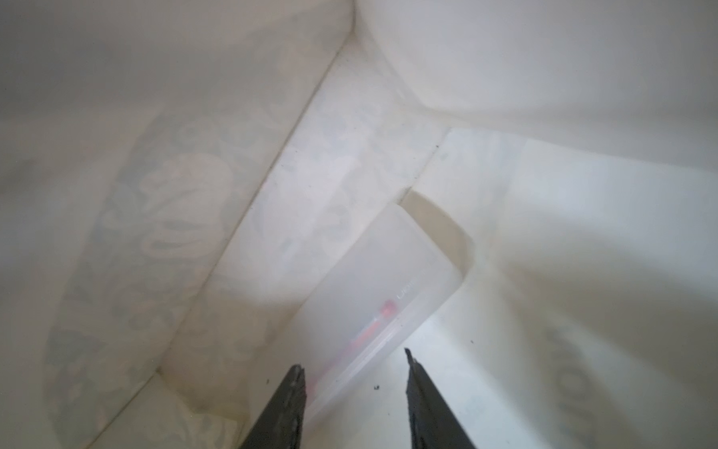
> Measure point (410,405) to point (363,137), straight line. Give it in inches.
I get 6 inches.
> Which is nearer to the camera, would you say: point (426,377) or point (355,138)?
Pretty sure it's point (426,377).
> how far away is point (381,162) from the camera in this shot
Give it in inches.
Approximately 8 inches.
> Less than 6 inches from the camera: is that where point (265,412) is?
Yep.
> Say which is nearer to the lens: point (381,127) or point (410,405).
Point (410,405) is closer to the camera.
